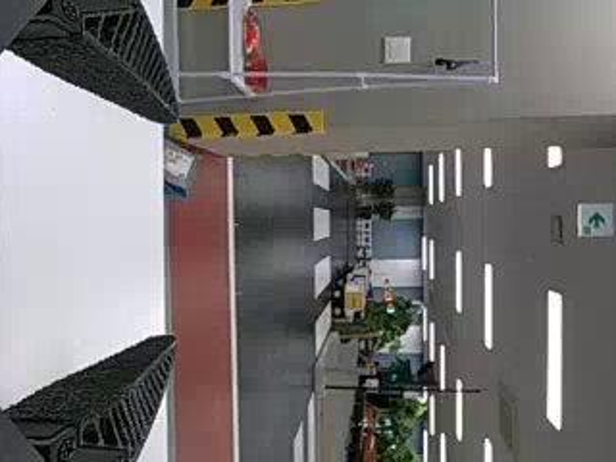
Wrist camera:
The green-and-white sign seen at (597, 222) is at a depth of 8.7 feet.
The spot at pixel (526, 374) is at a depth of 14.9 feet.
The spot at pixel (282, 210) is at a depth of 15.6 feet.
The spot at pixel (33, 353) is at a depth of 1.2 feet.
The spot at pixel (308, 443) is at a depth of 19.1 feet.
